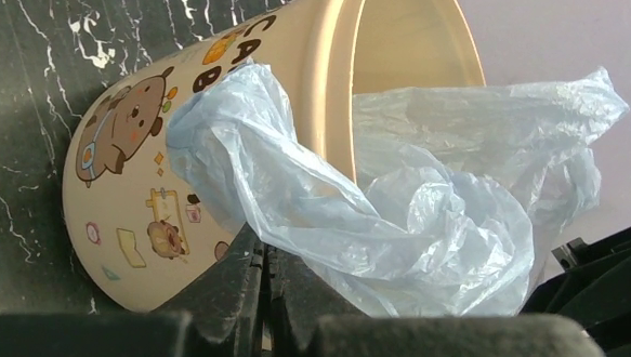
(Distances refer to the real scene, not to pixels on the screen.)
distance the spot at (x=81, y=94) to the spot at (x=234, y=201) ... 26.7 centimetres.
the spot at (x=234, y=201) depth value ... 13.7 centimetres.
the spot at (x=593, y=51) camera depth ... 68.6 centimetres.
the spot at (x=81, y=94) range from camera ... 34.2 centimetres.
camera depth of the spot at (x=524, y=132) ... 23.7 centimetres.
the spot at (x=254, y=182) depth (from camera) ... 13.5 centimetres.
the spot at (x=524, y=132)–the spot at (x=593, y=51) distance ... 55.4 centimetres.
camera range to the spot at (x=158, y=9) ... 41.2 centimetres.
